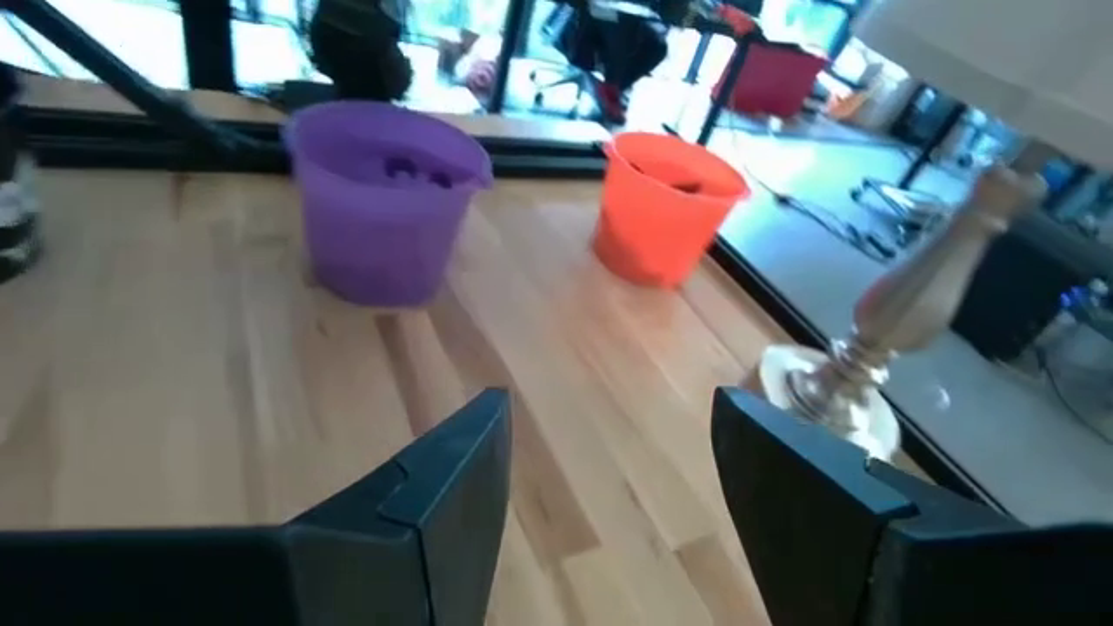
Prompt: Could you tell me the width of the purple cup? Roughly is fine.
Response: 0.13 m

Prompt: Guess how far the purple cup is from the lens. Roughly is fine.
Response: 0.38 m

